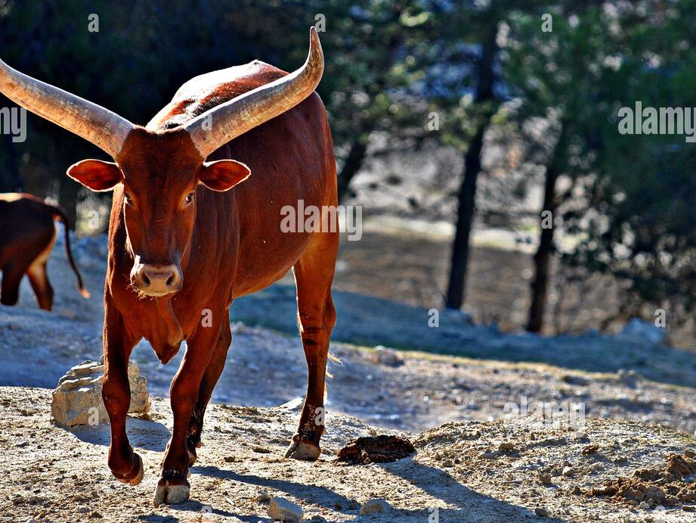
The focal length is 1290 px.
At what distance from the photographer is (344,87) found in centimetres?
2012

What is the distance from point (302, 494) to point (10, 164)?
12.9m

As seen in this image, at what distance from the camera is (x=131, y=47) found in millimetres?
18863

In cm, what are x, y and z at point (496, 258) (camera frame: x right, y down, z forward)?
(345, -7, 3003)

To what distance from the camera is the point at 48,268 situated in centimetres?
1548

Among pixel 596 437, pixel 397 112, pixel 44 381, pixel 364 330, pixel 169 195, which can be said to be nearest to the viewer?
pixel 169 195

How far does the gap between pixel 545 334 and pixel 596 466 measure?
1748 centimetres

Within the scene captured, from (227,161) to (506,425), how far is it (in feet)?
10.2

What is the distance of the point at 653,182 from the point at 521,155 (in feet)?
14.3

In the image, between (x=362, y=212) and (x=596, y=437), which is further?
(x=362, y=212)

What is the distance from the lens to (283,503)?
21.3 ft

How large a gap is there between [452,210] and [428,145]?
2825 mm

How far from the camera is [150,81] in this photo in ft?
61.9

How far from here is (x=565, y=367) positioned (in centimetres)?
1554

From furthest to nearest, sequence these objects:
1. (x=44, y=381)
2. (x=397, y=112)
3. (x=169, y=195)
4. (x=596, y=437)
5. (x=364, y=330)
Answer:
(x=397, y=112) → (x=364, y=330) → (x=44, y=381) → (x=596, y=437) → (x=169, y=195)

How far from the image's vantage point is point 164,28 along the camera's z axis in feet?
64.0

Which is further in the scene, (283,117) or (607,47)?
(607,47)

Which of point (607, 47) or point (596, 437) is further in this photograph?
point (607, 47)

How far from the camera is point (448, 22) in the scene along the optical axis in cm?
2174

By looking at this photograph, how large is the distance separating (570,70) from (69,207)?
8096mm

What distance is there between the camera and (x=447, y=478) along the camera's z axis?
24.6 feet

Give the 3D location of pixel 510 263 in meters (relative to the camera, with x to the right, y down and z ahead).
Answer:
(3.73, 0.05, 29.76)

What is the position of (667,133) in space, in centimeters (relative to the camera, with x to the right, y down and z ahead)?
(440, -176, 1784)
